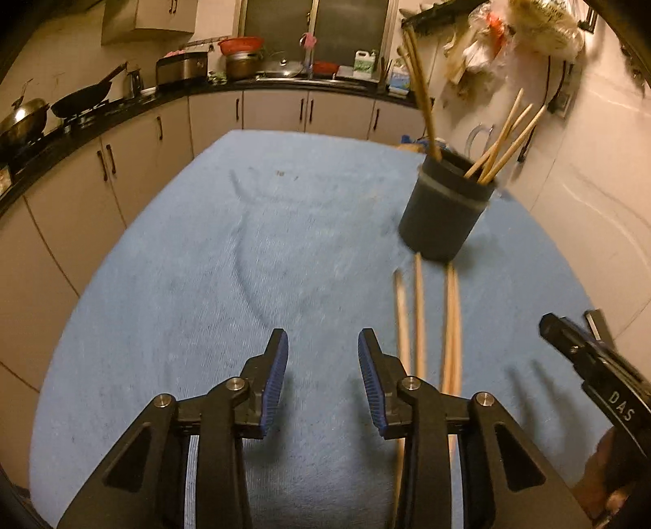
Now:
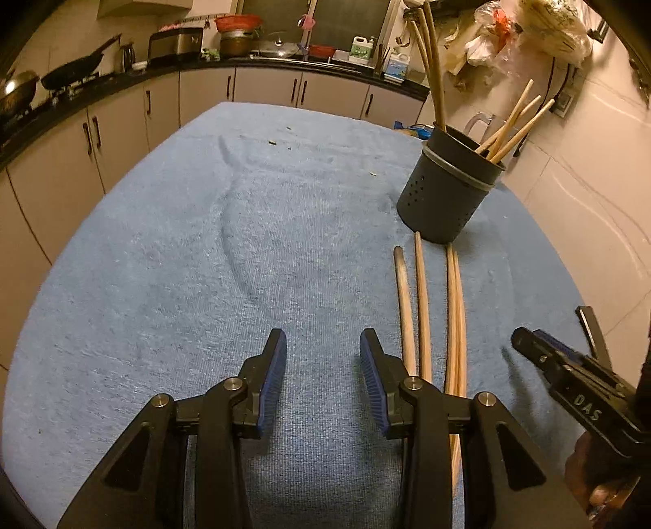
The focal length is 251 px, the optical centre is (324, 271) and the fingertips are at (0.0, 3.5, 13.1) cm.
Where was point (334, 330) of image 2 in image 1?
[336, 349]
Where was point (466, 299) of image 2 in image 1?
[465, 314]
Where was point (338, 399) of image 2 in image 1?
[339, 408]
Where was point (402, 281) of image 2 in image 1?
[400, 302]
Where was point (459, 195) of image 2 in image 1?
[455, 215]
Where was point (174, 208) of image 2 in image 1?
[192, 242]
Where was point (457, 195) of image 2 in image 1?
[453, 215]
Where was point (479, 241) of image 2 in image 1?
[480, 256]
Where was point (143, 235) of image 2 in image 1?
[164, 268]
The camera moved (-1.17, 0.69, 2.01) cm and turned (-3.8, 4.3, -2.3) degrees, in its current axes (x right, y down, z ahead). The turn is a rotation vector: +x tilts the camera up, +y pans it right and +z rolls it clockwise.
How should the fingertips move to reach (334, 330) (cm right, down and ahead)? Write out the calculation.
Match in image 1: (336, 349)
Lens distortion: small
Without the rotation = (336, 349) rotated by (3.8, -4.3, 2.3) degrees = (314, 331)
Parallax in x = 314 - 334 = -20 px
Pixels from centre = 314 - 324 = -10 px
Depth = (focal length × move right - pixels from centre × move ahead) / parallax = (251 × (-1.17) - (-10) × 2.01) / (-20) = (-293.67 - (-20.1)) / (-20) = -273.57 / (-20) = 13.7 cm
Right of the camera = (x - centre x) × depth / focal length = (334 - 324) × 13.7 / 251 = 0.5 cm
Down from the camera = (y - centre y) × depth / focal length = (330 - 271) × 13.7 / 251 = 3.2 cm
From the fingertips = (right, down, depth) - fingertips = (0.5, 3.2, 13.7) - (0.0, 3.5, 13.1) = (0.5, -0.3, 0.6) cm
Is that point where the fingertips would close? maybe
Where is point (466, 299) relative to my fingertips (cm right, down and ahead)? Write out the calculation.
Match in image 1: (465, 314)
Lens distortion: significant, but it mostly cancels in the depth
Without the rotation = (465, 314) rotated by (3.8, -4.3, 2.3) degrees = (439, 301)
Parallax in x = 439 - 466 = -27 px
Pixels from centre = 439 - 324 = 115 px
Depth = (focal length × move right - pixels from centre × move ahead) / parallax = (251 × (-1.17) - 115 × 2.01) / (-27) = (-293.67 - 231.15) / (-27) = -524.82 / (-27) = 19.4 cm
Right of the camera ≈ 12.6 cm
Down from the camera ≈ 2.5 cm
From the fingertips = (right, down, depth) - fingertips = (12.6, 2.5, 19.4) - (0.0, 3.5, 13.1) = (12.6, -1.0, 6.3) cm
Is that point where the fingertips would close? no
